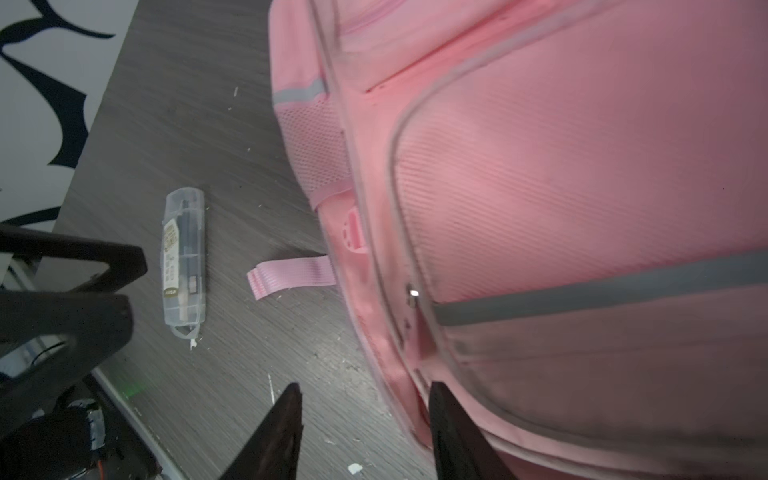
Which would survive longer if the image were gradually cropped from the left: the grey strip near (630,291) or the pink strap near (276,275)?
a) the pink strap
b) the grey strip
b

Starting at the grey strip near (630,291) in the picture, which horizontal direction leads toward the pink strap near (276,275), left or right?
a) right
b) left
b

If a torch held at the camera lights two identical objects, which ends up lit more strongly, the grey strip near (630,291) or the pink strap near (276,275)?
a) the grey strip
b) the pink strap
a

